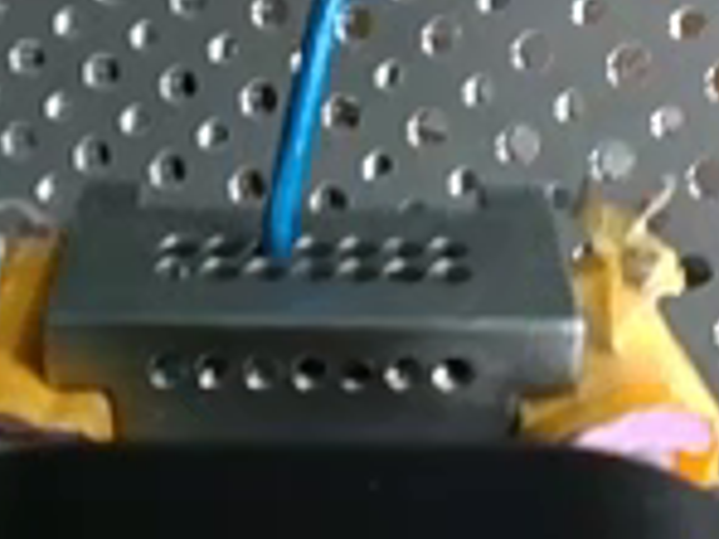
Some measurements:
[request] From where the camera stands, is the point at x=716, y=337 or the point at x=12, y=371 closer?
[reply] The point at x=12, y=371
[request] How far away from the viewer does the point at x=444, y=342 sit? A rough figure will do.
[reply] 5 in
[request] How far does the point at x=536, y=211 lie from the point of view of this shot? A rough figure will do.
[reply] 5 in
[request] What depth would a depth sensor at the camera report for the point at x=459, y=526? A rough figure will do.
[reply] 3 in
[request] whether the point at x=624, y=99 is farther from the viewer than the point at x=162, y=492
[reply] Yes
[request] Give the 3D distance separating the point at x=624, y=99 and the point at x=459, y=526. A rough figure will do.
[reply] 9 in
